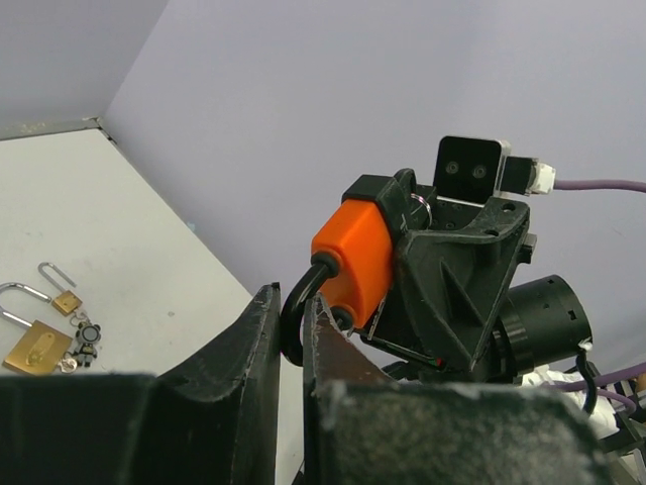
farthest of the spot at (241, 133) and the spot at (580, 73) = the spot at (241, 133)
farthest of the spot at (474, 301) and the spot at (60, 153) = the spot at (60, 153)
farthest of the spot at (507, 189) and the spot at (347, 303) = the spot at (507, 189)
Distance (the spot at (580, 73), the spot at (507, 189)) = 47.3 centimetres
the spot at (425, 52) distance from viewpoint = 68.0 centimetres
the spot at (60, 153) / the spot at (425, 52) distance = 63.5 centimetres
